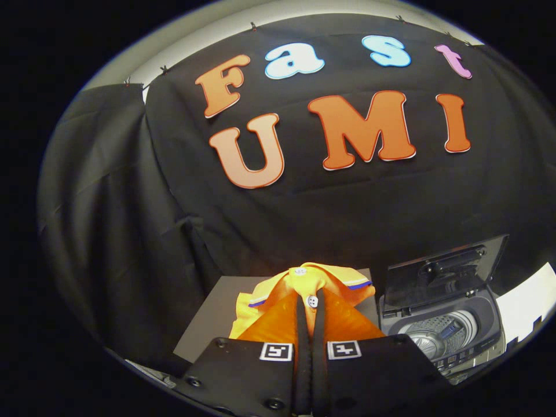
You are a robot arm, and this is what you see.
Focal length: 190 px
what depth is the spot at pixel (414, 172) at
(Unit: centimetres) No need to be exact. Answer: around 58 cm
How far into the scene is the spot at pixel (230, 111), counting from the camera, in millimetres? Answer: around 643 mm
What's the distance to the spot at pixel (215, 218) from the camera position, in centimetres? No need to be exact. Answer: around 89 cm
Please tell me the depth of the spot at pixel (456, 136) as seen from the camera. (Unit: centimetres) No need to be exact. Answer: around 44 cm
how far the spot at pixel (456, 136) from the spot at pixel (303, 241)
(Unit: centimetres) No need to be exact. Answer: around 90 cm
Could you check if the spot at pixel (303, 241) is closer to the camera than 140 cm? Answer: yes
